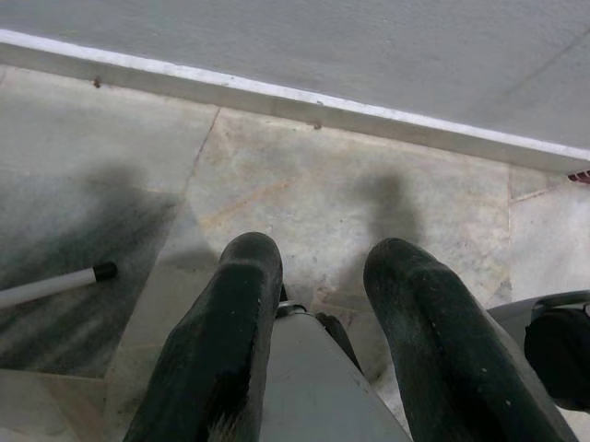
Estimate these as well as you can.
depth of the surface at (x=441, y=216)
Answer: 701 mm
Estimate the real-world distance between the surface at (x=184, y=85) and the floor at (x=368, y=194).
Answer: 364 mm
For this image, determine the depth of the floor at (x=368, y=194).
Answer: 686 mm
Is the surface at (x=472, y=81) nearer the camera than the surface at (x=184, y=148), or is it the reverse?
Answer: The surface at (x=472, y=81)
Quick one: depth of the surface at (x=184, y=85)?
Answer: 608 mm
